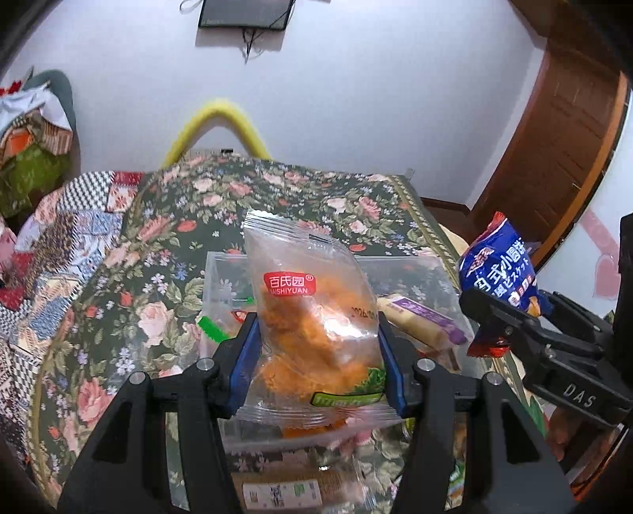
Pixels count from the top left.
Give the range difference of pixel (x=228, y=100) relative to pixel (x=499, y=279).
Roughly 33.7 inches.
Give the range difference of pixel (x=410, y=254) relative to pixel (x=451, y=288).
Roughly 5.9 inches.
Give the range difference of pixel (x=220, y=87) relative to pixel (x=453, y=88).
Roughly -8.3 inches.
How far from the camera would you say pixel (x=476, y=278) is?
Depth: 4.7 inches.
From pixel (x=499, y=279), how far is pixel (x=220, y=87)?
I'd say 50.6 inches.
